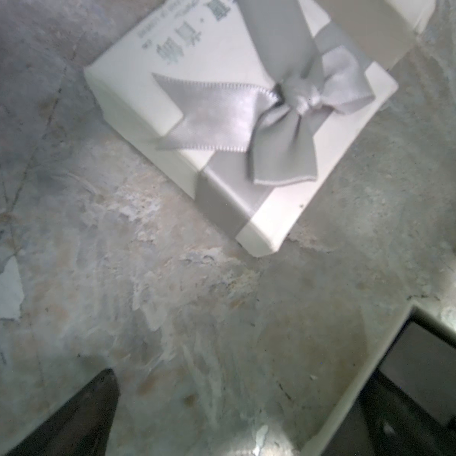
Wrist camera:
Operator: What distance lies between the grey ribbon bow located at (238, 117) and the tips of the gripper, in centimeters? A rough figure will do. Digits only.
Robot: 8
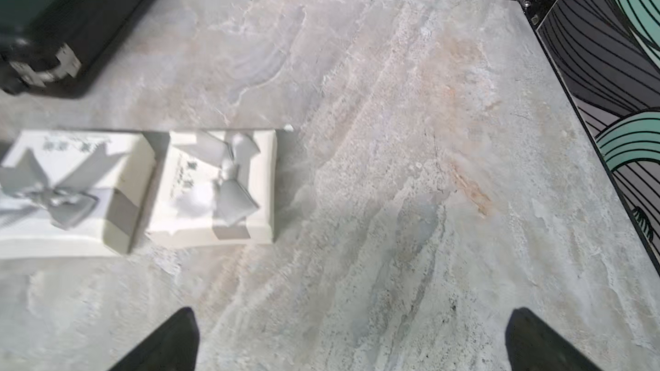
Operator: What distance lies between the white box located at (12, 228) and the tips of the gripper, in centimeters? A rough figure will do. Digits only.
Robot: 21
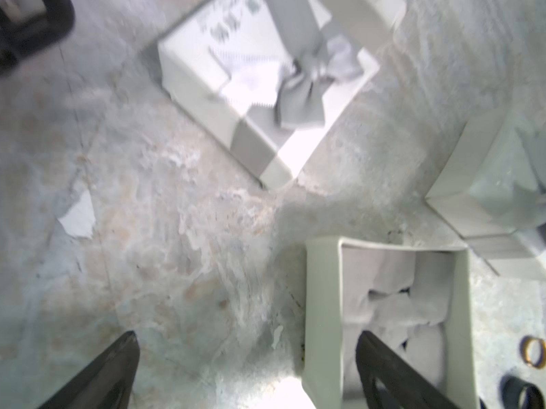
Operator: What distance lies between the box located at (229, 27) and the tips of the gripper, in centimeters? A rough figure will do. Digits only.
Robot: 12
